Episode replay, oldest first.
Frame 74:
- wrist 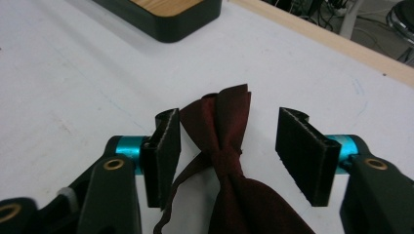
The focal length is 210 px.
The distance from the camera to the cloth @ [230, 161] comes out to 11.1 centimeters.
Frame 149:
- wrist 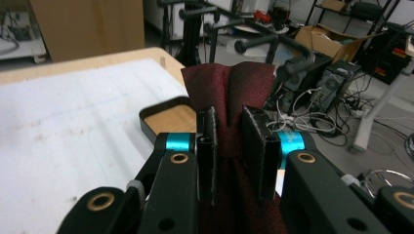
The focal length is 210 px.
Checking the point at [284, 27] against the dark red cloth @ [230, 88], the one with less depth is the dark red cloth @ [230, 88].
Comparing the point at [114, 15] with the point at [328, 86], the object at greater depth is the point at [114, 15].
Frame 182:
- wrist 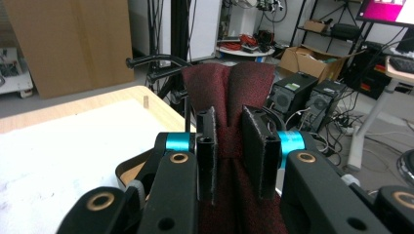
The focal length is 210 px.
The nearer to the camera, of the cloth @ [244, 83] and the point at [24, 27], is the cloth @ [244, 83].
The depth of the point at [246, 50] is 278.5 centimeters.
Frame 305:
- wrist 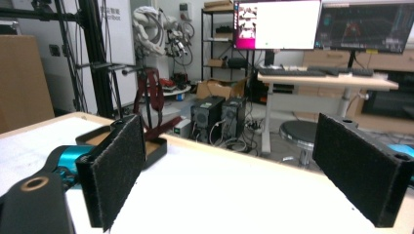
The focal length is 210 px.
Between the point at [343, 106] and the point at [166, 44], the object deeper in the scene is the point at [166, 44].
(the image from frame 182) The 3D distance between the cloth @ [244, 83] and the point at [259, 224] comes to 7.5 centimeters.
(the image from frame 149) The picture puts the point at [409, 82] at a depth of 124.3 centimeters.
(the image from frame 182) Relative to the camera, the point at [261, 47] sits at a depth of 290.9 centimeters.
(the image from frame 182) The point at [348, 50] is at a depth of 255.5 centimeters.
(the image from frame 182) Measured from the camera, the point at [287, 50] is 239.3 centimeters away.
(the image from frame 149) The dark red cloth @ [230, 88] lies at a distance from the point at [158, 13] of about 235.2 centimeters.
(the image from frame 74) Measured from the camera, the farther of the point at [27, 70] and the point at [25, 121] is the point at [27, 70].
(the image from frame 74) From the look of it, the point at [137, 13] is 21.7 centimeters from the camera.
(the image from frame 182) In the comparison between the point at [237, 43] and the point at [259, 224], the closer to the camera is the point at [259, 224].
